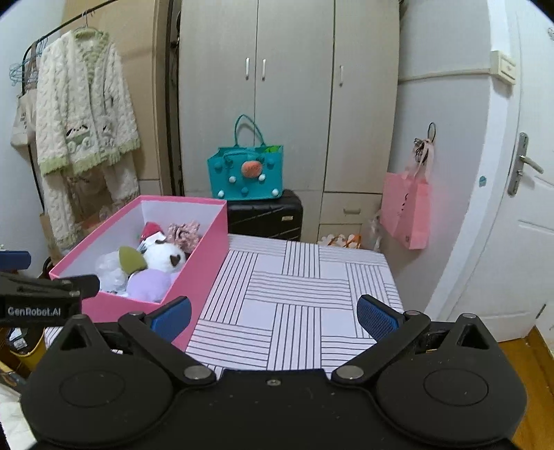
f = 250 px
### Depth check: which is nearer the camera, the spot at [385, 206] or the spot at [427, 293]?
The spot at [427, 293]

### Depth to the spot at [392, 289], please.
Around 17.5 inches

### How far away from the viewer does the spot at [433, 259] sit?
Around 32.8 inches

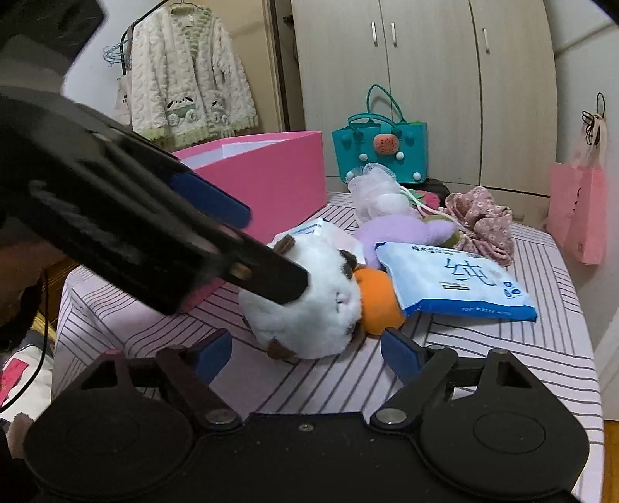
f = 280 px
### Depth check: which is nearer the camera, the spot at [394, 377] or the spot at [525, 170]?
The spot at [394, 377]

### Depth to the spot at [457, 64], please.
Around 28.9 inches

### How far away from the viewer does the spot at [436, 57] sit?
Around 29.5 inches

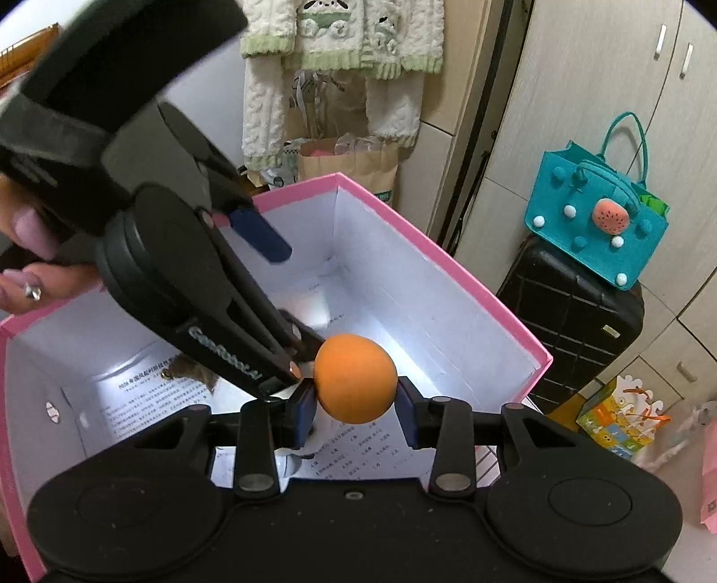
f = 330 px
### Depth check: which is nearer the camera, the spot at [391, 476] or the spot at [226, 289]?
The spot at [226, 289]

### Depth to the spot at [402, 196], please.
Around 48.5 inches

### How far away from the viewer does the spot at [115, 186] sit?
Around 2.6 inches

